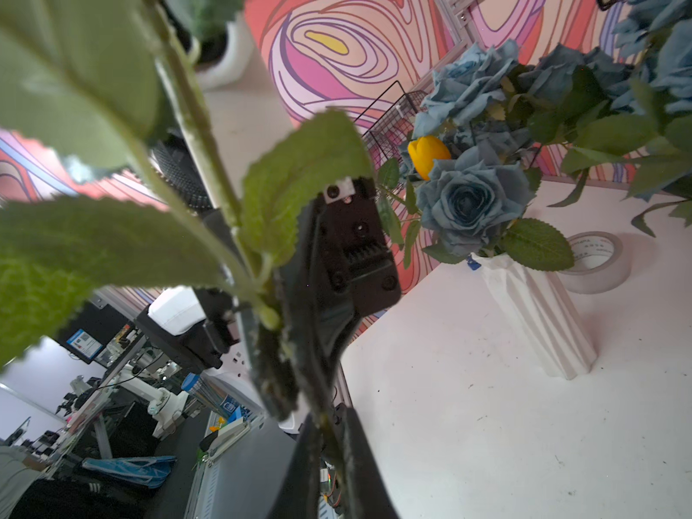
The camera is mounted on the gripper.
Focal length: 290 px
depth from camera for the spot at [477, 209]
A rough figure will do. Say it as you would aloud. ten inches
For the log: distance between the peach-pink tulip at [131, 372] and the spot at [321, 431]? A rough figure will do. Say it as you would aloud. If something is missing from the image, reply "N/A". N/A
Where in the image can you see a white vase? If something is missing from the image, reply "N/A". [539, 314]
